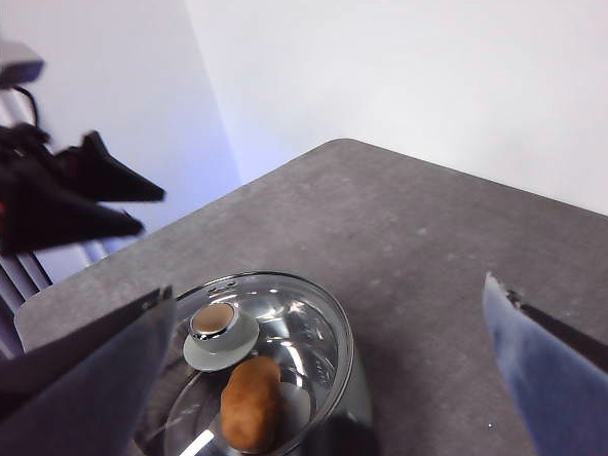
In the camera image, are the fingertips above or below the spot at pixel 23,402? In the camera image, the fingertips are above the spot at pixel 23,402.
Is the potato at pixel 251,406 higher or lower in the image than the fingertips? In the image, the potato at pixel 251,406 appears lower than the fingertips.
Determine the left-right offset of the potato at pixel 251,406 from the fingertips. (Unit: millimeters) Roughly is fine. 11 mm left, roughly.
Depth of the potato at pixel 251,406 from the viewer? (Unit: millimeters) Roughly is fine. The depth is 60 mm.
